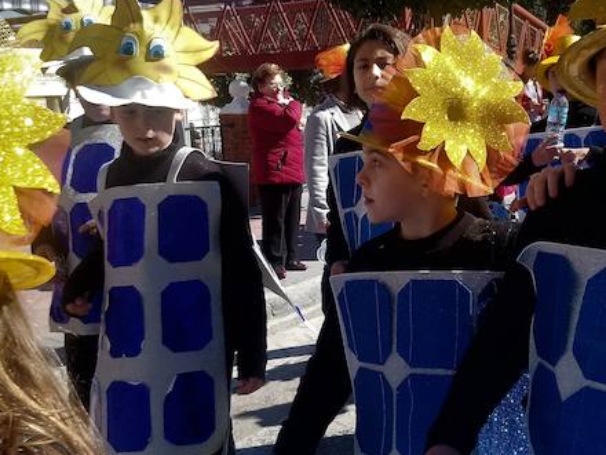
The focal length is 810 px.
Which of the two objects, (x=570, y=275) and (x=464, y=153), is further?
(x=464, y=153)

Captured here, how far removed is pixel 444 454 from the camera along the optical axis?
1.59m

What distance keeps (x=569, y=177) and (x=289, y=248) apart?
6.21 metres

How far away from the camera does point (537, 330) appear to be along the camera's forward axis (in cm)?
152

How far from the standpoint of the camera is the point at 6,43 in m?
1.22

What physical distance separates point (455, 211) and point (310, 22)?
1267cm

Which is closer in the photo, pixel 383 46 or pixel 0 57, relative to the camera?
pixel 0 57

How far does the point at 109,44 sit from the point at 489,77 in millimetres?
1458

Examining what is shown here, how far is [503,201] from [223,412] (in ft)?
5.96

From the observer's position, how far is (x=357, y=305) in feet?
6.21

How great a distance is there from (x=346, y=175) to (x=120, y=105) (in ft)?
3.39

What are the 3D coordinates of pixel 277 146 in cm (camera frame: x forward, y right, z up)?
(756, -23, 76)

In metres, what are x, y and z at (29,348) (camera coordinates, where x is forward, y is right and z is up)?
(1.27, -0.41, -0.18)

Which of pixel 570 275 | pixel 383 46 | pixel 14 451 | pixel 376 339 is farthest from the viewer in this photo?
pixel 383 46

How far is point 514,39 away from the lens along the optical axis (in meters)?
10.7

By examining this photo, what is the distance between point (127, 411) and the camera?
286 cm

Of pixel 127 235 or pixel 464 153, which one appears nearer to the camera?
pixel 464 153

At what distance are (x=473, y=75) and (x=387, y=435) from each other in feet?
3.03

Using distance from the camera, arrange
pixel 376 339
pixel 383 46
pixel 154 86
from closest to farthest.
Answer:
pixel 376 339 → pixel 154 86 → pixel 383 46

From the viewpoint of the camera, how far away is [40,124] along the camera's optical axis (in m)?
1.20

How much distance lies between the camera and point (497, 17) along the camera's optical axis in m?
8.55

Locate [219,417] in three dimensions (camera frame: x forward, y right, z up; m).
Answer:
(2.96, -0.29, -0.68)

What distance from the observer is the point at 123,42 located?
2882 mm
